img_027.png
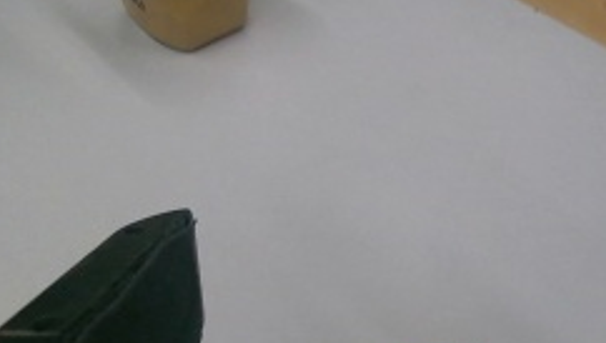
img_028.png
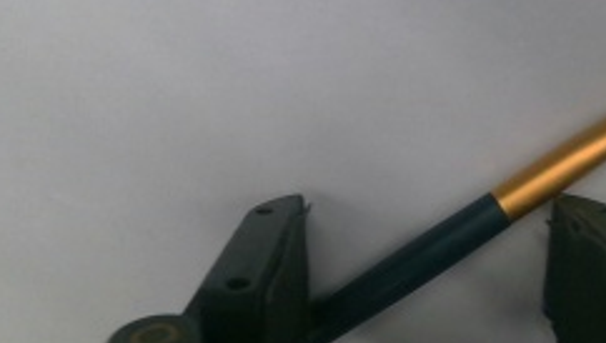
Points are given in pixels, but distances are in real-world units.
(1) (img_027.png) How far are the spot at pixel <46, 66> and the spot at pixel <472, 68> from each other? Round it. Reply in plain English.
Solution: 26 cm or so.
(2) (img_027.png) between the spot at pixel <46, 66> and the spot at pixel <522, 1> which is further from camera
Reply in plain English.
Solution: The spot at pixel <522, 1> is further.
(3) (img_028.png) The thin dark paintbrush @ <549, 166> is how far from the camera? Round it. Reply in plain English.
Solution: 10 cm.
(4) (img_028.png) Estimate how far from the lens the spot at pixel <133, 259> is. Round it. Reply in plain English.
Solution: The depth is 11 cm.
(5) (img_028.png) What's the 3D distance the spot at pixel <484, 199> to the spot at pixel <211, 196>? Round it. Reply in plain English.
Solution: About 5 cm, straight-line.
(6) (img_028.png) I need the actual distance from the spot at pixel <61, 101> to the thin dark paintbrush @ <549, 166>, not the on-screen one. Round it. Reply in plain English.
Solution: They're about 9 cm apart.
